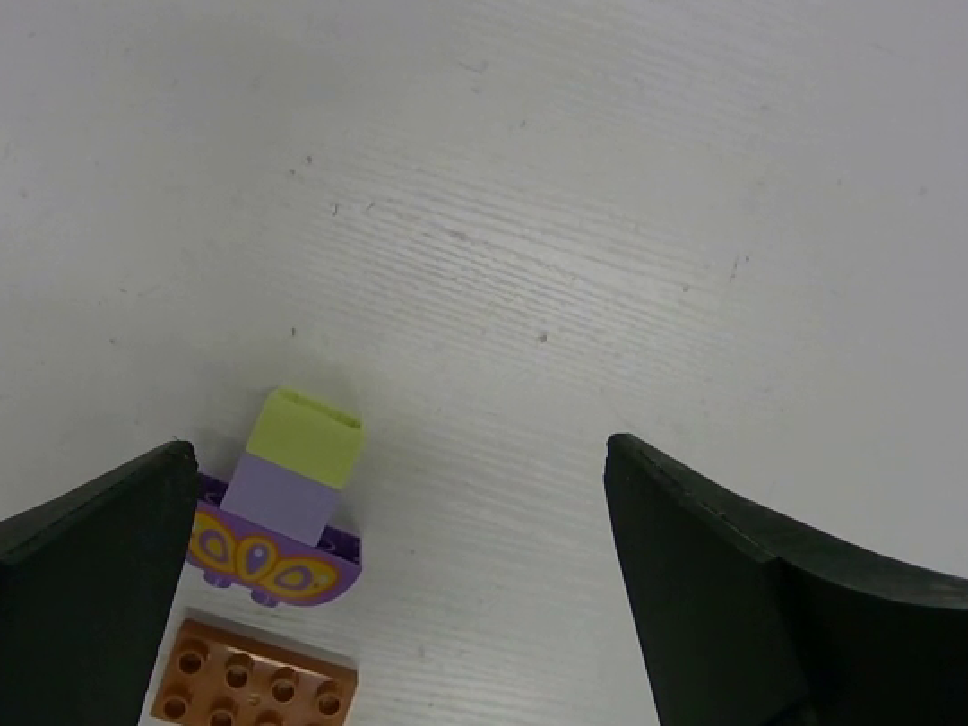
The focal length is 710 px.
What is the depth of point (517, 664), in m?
0.255
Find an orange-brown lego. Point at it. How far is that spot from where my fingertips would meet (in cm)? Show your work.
Where the fingertips would meet: at (399, 453), depth ≈ 14.9 cm
Orange-brown lego: at (255, 692), depth ≈ 23.6 cm
Ahead = object depth − fingertip depth = 23.6 − 14.9 = 8.7 cm
Right of the fingertips ≈ -5.2 cm
Down from the fingertips ≈ 9.2 cm
Total distance = √(ahead² + right² + down²) = √(8.7² + (-5.2)² + 9.2²) = 13.7 cm
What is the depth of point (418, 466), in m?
0.249
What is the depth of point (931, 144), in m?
0.263
